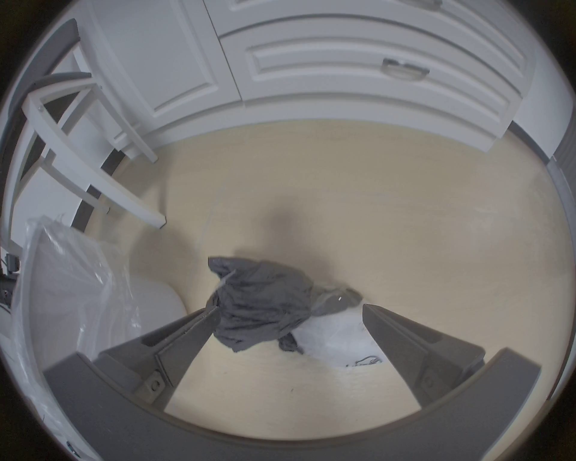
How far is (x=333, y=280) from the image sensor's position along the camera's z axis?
8.21 inches

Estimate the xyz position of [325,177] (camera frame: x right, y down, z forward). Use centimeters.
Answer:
(7.4, -10.1, 28.5)

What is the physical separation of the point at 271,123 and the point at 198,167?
248mm

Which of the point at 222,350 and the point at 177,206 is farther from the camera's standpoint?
the point at 177,206

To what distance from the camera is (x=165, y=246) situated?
28.6cm

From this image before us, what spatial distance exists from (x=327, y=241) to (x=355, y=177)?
5.63 inches

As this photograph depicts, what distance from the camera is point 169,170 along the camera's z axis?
0.41 metres

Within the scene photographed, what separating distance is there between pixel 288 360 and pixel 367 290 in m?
0.14

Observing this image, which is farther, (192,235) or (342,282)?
(192,235)

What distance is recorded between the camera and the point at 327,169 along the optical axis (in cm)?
29.3

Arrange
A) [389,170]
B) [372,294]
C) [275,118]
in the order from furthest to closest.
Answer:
[275,118] > [389,170] > [372,294]

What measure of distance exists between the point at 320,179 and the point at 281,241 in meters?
0.14

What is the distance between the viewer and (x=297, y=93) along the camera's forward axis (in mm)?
310

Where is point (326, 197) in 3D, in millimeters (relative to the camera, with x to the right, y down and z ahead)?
(69, -58, 266)

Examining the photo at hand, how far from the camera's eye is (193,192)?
0.34 meters

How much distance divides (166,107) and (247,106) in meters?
0.28

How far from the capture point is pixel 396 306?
0.17m

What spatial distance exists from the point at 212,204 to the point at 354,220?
0.28 metres

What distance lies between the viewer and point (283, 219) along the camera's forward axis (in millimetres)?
263

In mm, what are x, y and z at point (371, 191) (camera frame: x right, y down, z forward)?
(153, -71, 256)

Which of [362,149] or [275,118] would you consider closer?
[362,149]

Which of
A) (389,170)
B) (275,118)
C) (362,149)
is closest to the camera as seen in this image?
(389,170)

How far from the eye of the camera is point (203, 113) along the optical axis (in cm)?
38.1
